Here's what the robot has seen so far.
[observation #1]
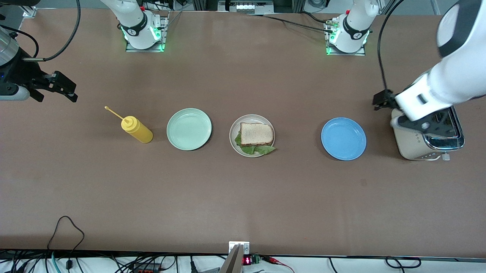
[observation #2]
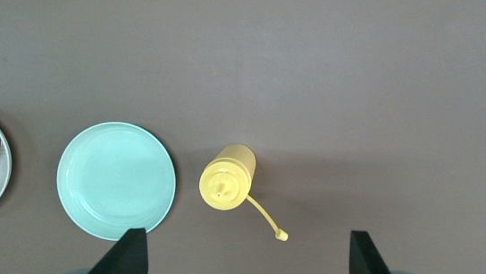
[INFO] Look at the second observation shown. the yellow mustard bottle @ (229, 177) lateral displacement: Left by 4cm
